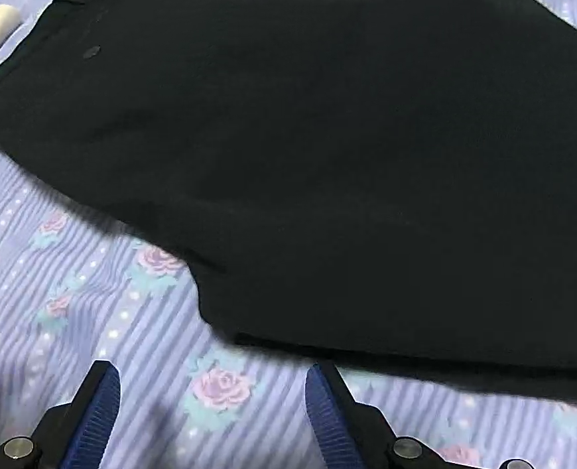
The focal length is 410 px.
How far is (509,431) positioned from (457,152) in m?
0.120

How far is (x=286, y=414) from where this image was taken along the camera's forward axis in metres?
0.138

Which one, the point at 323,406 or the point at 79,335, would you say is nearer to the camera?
the point at 323,406

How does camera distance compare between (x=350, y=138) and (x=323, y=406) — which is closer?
(x=323, y=406)

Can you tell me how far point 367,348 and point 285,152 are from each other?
91 millimetres

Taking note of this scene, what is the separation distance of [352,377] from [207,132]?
0.412 feet

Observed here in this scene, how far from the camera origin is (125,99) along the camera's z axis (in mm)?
222

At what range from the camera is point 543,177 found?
169mm

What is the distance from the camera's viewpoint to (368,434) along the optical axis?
82 mm

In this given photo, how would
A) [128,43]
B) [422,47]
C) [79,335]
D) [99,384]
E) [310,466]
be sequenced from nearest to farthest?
[99,384], [310,466], [79,335], [422,47], [128,43]

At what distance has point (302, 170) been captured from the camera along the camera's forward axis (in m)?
0.174

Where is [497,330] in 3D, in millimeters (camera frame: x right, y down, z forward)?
(80, 34, 136)

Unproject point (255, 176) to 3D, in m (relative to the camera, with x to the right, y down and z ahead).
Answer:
(-0.014, -0.025, 0.173)

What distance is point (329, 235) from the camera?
6.21 inches

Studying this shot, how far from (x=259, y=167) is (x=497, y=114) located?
0.128 metres

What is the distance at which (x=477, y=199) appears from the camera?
0.163 m

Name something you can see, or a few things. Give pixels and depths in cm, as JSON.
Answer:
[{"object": "black pants", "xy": [340, 160], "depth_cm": 17.4}]

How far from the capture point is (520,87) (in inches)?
7.63
